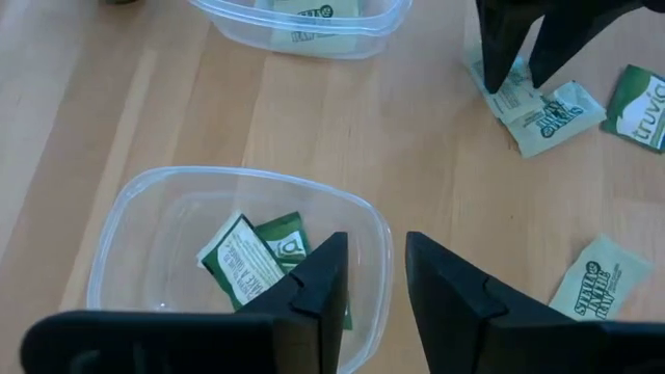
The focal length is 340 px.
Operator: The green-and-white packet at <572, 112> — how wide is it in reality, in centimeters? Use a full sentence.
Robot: The breadth of the green-and-white packet at <572, 112> is about 3.2cm.
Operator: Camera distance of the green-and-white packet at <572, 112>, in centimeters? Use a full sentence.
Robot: Measured from the camera, the green-and-white packet at <572, 112> is 22.1cm away.
